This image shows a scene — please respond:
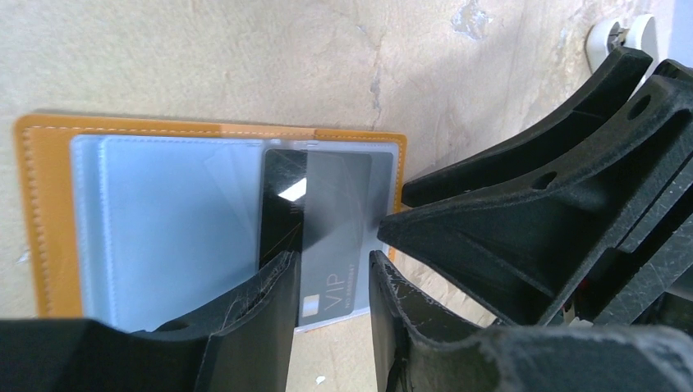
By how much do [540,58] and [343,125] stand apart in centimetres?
18.1

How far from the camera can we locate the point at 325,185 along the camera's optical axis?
6.75 inches

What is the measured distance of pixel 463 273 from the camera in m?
0.16

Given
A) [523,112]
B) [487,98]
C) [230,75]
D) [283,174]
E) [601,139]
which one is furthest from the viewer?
[523,112]

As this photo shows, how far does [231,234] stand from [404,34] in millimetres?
130

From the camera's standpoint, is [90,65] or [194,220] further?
[194,220]

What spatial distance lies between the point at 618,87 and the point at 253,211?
0.524ft

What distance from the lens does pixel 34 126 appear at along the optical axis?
107 millimetres

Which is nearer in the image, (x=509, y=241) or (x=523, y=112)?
(x=509, y=241)

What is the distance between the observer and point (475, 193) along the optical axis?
14.5 cm

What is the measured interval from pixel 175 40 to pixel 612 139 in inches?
5.72

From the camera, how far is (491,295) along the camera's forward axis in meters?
0.15

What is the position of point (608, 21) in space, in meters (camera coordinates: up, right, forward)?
(0.143, 0.215, 0.284)

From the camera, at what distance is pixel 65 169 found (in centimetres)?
11.3

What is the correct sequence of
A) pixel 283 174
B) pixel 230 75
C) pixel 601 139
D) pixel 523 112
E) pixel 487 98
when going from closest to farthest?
pixel 601 139, pixel 230 75, pixel 283 174, pixel 487 98, pixel 523 112

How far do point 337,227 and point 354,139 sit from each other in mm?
46

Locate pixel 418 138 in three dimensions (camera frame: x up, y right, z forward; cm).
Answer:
(3.3, 4.1, 20.3)

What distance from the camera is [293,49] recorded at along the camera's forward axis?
5.84 inches

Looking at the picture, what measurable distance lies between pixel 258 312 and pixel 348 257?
111mm

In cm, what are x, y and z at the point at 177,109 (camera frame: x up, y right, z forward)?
(3.1, -6.1, 12.9)

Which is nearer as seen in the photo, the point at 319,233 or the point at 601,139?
the point at 601,139

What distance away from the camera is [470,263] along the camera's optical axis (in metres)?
0.15

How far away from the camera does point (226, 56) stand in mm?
134
